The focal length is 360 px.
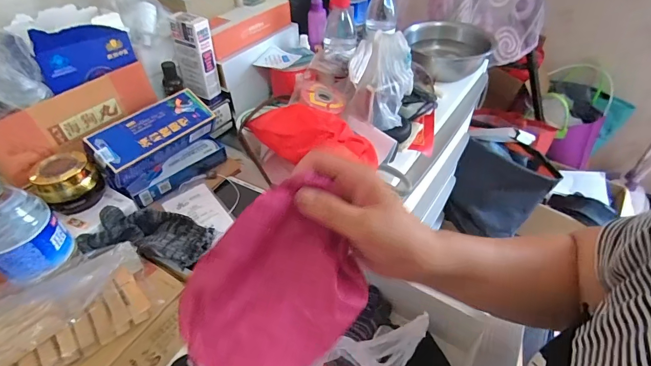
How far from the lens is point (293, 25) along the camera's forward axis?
27.14 inches

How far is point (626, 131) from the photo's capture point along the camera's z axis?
5.784 ft

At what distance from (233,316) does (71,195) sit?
29.1 cm

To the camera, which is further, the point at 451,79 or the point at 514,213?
the point at 514,213

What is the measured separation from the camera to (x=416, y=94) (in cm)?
68.0

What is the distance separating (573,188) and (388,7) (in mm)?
1147

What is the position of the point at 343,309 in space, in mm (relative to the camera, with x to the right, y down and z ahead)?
(13, 91, 261)

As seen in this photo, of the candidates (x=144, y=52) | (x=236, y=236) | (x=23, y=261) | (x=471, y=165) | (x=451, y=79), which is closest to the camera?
(x=236, y=236)

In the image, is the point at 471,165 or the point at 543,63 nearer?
the point at 471,165

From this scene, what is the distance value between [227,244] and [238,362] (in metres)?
0.078

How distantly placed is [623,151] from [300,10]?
1839 millimetres

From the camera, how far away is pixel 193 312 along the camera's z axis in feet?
0.816

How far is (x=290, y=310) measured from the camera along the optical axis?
257mm

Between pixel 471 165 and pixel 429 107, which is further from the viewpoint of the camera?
pixel 471 165

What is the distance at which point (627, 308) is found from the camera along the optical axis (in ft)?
0.769

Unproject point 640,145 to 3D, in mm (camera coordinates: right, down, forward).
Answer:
(1496, -178, 1729)

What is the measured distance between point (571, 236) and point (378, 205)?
9.53 inches

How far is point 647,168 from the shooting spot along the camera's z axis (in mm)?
1524

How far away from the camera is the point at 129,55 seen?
0.479m

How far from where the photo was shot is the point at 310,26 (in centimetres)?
69.2

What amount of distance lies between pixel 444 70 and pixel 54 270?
744mm

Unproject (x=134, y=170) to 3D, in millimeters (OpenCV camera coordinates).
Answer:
(-242, -15, 459)

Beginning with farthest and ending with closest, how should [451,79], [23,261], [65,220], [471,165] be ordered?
[471,165]
[451,79]
[65,220]
[23,261]
